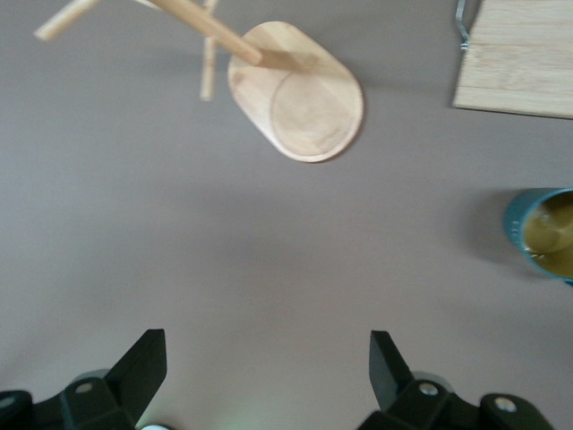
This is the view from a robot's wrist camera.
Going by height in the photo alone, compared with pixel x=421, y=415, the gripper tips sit higher.
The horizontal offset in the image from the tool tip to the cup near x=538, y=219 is 289 mm to the right.
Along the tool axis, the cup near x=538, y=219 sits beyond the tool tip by 226 mm.
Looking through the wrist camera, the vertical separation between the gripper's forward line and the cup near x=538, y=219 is 41 mm up.
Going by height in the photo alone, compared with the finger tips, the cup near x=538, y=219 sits higher.
